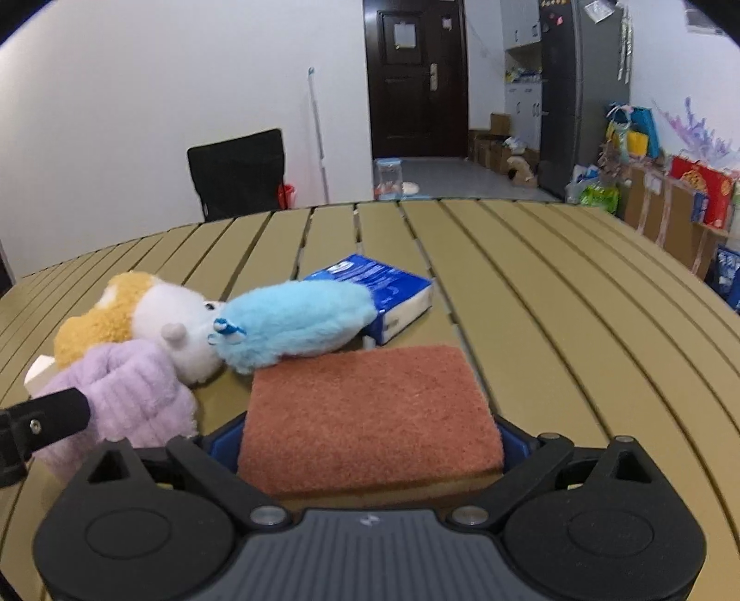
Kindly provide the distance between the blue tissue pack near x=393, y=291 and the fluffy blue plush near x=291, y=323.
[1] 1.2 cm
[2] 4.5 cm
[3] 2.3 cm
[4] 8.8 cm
4

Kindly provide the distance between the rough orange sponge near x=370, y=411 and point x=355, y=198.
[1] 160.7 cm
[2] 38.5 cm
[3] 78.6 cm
1

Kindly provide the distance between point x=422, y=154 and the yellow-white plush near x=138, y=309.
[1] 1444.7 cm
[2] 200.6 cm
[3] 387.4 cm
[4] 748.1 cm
3

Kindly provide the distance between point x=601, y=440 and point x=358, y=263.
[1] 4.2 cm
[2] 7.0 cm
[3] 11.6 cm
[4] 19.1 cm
4

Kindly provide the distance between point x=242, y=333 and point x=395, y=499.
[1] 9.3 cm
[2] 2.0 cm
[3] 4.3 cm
1

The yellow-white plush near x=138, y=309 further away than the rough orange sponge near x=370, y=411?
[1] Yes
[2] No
1

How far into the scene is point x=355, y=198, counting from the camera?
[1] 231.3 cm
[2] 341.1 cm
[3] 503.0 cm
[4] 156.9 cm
4

